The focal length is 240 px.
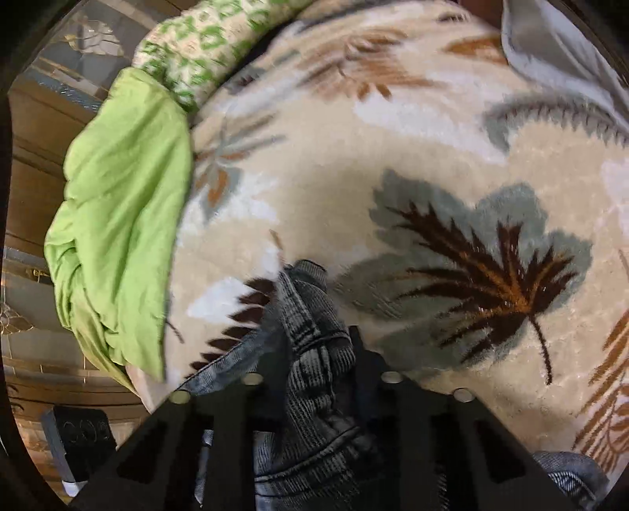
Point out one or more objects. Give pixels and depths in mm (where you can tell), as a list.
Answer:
- jeans (310, 314)
- blanket (393, 157): 148 mm
- wooden cabinet (31, 117)
- green-patterned pillow (205, 43)

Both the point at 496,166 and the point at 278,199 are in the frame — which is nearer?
the point at 496,166

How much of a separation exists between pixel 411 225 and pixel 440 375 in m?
0.09

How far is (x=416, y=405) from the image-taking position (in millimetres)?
65

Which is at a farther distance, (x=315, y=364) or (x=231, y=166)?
(x=231, y=166)

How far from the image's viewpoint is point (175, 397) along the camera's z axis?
0.217 ft

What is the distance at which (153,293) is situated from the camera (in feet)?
0.72

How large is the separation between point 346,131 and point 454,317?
153 mm

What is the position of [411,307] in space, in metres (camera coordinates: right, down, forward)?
(0.050, 0.021, 0.123)

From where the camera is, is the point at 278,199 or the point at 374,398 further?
the point at 278,199

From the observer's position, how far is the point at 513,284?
0.328ft

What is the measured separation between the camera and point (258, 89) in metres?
0.23

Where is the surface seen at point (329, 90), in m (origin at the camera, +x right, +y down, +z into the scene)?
(0.010, -0.171, 0.186)

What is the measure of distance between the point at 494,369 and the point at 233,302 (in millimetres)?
181

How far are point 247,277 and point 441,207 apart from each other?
0.467ft

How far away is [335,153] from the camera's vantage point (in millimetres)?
168

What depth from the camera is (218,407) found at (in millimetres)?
65

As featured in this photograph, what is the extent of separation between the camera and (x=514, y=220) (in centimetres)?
10.5
